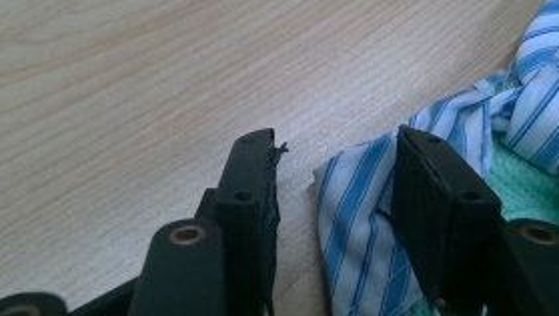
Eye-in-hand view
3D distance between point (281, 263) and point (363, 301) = 2 cm
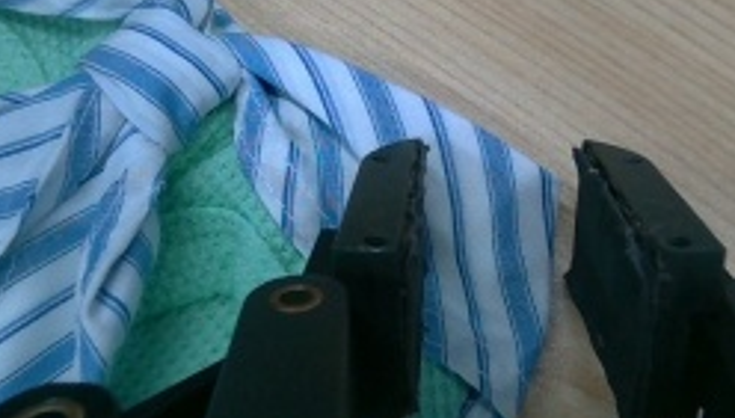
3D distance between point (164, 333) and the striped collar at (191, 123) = 4 cm
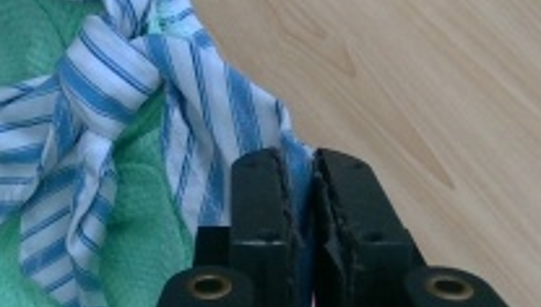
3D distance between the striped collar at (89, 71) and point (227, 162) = 3 cm
